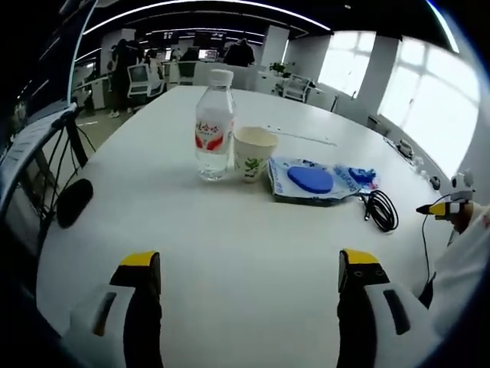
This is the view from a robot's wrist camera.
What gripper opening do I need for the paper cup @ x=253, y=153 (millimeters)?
About 56 millimeters.
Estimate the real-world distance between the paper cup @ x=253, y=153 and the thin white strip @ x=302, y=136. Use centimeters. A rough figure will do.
Approximately 33 centimeters.
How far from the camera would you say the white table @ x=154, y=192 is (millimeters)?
227 millimeters.
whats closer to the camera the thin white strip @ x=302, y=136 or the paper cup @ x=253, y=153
That would be the paper cup.
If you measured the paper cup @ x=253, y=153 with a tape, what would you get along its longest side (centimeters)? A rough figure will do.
I'd put the paper cup @ x=253, y=153 at 9 centimeters.
